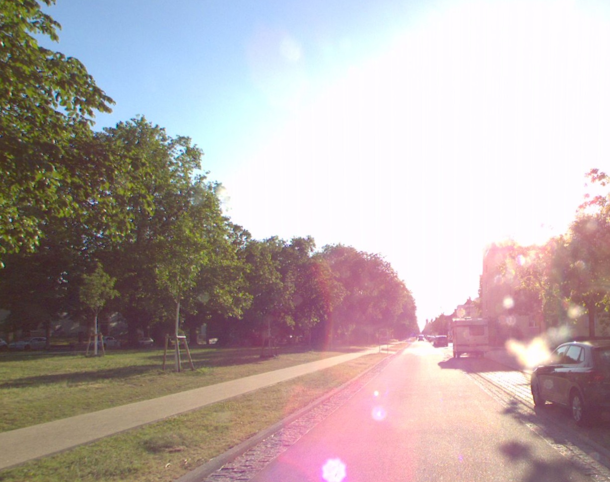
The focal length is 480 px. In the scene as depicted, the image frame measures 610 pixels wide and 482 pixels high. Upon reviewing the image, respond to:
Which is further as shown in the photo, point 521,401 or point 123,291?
point 123,291

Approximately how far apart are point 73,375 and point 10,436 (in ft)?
40.9

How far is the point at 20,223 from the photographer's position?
10.7 m

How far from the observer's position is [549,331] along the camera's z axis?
59.6m

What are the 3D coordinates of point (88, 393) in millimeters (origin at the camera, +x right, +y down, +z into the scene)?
(-4820, 3535, 12043)

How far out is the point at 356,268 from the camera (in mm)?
61967

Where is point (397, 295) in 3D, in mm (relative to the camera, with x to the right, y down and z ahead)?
(12782, 7133, 64459)

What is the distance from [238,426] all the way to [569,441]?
17.8ft

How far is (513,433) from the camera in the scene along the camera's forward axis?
671 centimetres

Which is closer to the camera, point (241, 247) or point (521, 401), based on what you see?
point (521, 401)

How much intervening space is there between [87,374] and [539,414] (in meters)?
16.4

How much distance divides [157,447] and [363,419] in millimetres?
3523

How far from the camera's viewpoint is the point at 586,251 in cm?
1384

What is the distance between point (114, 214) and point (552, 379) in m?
9.24

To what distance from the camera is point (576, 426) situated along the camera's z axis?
271 inches

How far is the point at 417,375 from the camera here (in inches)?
741

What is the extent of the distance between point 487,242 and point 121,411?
66.2 meters

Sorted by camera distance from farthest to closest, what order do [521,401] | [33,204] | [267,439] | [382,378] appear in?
[382,378], [521,401], [33,204], [267,439]

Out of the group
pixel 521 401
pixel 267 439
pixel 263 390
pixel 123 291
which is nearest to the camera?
pixel 267 439

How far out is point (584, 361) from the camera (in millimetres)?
7112

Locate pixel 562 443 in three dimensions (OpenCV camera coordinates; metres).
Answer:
(3.65, 2.80, 5.95)

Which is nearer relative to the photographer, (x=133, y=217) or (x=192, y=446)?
(x=192, y=446)

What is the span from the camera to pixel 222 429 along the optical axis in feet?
26.4
